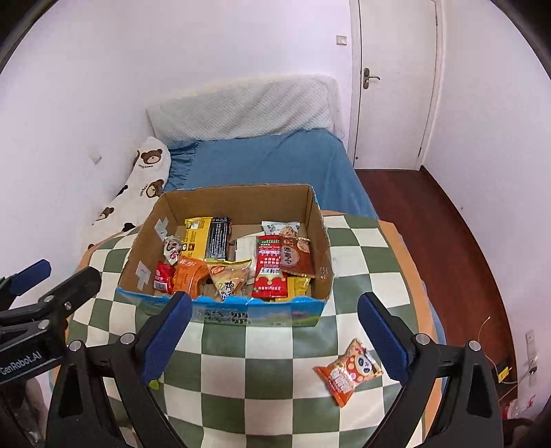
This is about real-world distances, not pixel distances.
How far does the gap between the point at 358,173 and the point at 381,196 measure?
1.183ft

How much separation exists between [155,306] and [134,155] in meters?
1.47

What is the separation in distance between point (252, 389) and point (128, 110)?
1763mm

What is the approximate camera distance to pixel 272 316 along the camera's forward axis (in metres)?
0.30

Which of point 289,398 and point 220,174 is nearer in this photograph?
point 289,398

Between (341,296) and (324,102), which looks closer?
(341,296)

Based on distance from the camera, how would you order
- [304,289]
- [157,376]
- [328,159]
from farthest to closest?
1. [328,159]
2. [304,289]
3. [157,376]

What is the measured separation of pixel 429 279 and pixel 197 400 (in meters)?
1.47

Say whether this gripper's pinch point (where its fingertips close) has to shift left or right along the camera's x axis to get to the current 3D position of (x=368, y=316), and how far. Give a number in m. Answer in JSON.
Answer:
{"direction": "right", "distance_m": 0.046}

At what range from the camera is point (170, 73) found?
1.15 meters

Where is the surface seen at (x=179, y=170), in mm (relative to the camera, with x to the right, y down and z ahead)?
(-635, -423, 1319)

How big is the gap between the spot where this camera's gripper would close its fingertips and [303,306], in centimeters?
15.2

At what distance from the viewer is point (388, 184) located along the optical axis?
68.67 inches

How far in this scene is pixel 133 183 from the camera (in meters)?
1.13

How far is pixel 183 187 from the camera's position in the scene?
1195 mm

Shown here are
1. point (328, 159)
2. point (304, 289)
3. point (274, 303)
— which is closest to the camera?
point (274, 303)

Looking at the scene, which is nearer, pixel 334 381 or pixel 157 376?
pixel 157 376

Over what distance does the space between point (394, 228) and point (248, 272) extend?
0.38 m

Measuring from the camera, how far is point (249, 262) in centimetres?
34.9

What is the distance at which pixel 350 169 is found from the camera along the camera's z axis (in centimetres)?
112.8

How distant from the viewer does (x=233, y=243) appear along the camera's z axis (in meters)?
0.44

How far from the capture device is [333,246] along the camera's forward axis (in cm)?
44.3

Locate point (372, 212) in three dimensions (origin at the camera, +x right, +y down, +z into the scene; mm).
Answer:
(478, -94, 939)

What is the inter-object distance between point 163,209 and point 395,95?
189.4cm

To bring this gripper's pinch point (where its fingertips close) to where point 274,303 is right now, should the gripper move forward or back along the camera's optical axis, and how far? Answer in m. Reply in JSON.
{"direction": "forward", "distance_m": 0.127}

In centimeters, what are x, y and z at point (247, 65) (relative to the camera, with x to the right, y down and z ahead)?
(-18.7, -120.8, 119.4)

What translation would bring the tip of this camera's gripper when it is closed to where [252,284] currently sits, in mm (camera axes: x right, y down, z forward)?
(-38, 58, 251)
